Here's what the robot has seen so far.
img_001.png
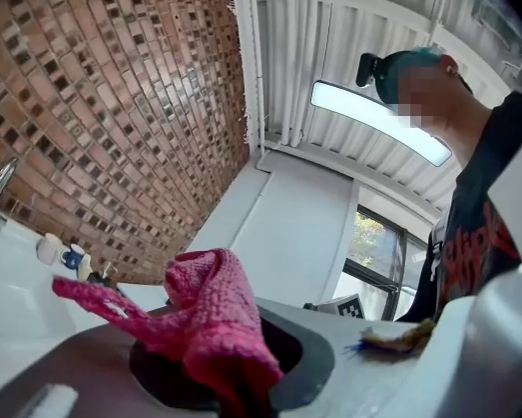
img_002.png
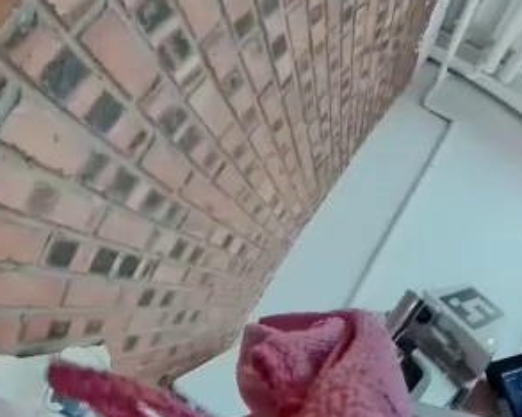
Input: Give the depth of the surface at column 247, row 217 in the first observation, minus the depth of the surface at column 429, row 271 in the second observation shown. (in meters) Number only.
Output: 0.43
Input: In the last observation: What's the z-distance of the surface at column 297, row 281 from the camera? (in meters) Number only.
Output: 1.30
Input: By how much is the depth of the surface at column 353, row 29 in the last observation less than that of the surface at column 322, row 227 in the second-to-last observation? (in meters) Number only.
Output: 0.81
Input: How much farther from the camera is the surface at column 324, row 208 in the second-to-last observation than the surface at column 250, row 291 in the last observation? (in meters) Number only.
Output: 0.45
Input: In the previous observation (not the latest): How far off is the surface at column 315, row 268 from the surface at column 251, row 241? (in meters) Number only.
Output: 0.66
